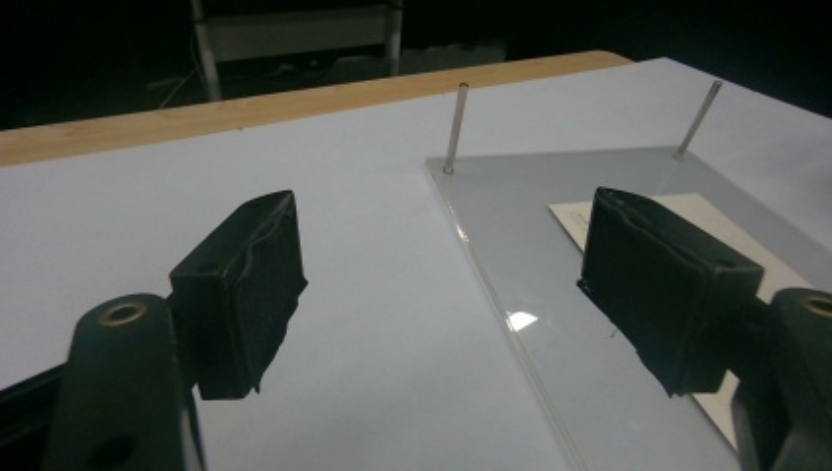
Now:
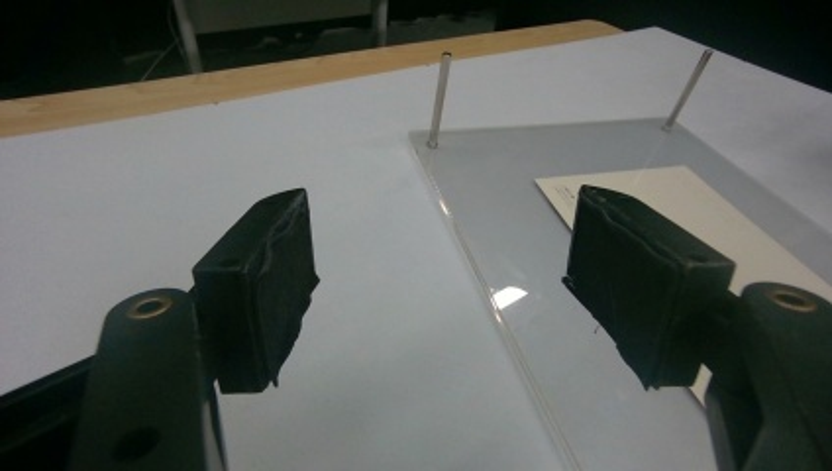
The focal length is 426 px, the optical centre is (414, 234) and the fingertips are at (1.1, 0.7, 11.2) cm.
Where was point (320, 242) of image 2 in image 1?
[322, 253]
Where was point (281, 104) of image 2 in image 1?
[302, 131]
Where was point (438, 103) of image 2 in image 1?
[455, 131]
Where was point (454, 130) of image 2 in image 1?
[469, 157]
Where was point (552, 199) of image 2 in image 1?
[566, 224]
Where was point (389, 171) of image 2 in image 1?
[406, 196]
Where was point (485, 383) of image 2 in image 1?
[502, 404]
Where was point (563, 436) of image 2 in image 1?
[581, 461]
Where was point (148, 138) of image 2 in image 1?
[176, 163]
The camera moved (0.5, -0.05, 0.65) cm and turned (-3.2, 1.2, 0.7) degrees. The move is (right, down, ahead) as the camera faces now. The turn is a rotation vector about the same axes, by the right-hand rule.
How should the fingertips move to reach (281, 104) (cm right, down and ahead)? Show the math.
Same point in image 1: (302, 131)
Lens distortion: small
With the camera's turn undone = (302, 131) rotated by (3.2, -1.2, -0.7) degrees = (289, 106)
Shift in x = 289 - 281 = 8 px, too small to triangulate
Estimated depth ≈ 32.9 cm
Right of the camera = (x - centre x) · depth / focal length = (281 - 414) · 32.9 / 426 = -10.3 cm
Down from the camera = (y - centre y) · depth / focal length = (104 - 234) · 32.9 / 426 = -10.0 cm
From the fingertips = (right, down, depth) - fingertips = (-10.3, -10.0, 32.9) - (1.1, 0.7, 11.2) = (-11.4, -10.7, 21.7) cm
Between the fingers? no
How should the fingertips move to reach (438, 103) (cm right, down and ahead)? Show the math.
Same point in image 1: (455, 131)
Lens distortion: small
With the camera's turn undone = (455, 131) rotated by (3.2, -1.2, -0.7) degrees = (445, 105)
Shift in x = 445 - 438 = 7 px, too small to triangulate
Estimated depth ≈ 28.9 cm
Right of the camera = (x - centre x) · depth / focal length = (438 - 414) · 28.9 / 426 = 1.6 cm
Down from the camera = (y - centre y) · depth / focal length = (103 - 234) · 28.9 / 426 = -8.9 cm
From the fingertips = (right, down, depth) - fingertips = (1.6, -8.9, 28.9) - (1.1, 0.7, 11.2) = (0.5, -9.6, 17.7) cm
Between the fingers? no
